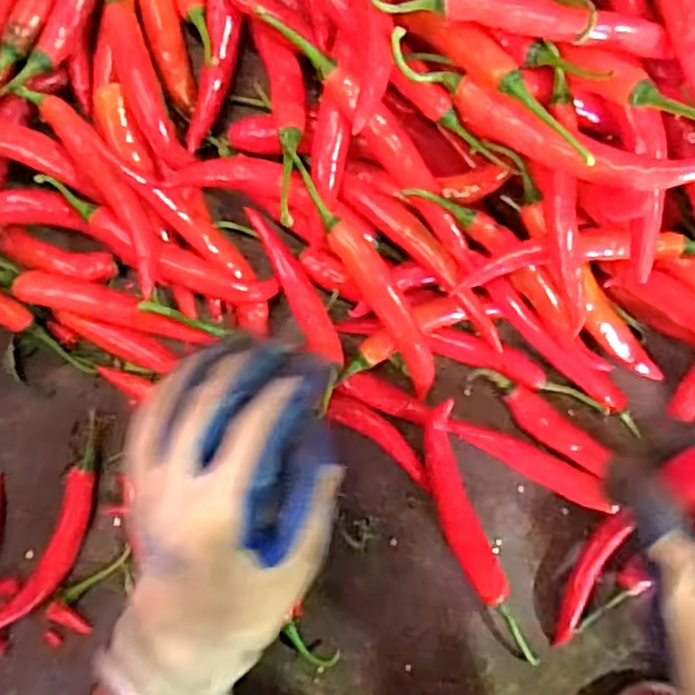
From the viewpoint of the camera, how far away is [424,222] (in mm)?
385

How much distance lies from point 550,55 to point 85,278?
0.280 meters

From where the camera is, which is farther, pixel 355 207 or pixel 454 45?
pixel 355 207

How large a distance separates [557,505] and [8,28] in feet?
1.386

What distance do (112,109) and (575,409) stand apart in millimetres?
325

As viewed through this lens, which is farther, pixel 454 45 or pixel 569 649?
pixel 569 649

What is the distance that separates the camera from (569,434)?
1.352ft

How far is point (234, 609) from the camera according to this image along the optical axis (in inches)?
11.10

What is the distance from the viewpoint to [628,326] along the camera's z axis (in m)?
0.423

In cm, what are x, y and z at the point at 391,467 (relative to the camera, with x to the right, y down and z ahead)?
(2.8, 7.6, 44.1)

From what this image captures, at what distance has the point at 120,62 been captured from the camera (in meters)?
0.373

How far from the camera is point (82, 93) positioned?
396mm

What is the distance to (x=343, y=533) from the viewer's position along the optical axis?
43.2 cm

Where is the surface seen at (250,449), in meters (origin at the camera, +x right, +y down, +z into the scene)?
(-0.038, 0.040, 0.274)

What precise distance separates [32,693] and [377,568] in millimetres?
229

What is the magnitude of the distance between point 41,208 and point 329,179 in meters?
0.163

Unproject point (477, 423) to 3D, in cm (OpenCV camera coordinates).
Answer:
(8.1, 4.7, 43.1)

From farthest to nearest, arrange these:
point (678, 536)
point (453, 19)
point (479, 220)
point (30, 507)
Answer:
point (30, 507) → point (479, 220) → point (453, 19) → point (678, 536)

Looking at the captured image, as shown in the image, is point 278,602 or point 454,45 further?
point 454,45

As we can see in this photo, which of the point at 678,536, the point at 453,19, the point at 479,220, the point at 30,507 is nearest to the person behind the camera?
the point at 678,536

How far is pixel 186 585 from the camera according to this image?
27.6 centimetres

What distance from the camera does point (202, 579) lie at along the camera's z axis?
0.274 metres

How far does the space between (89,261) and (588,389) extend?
0.307 meters
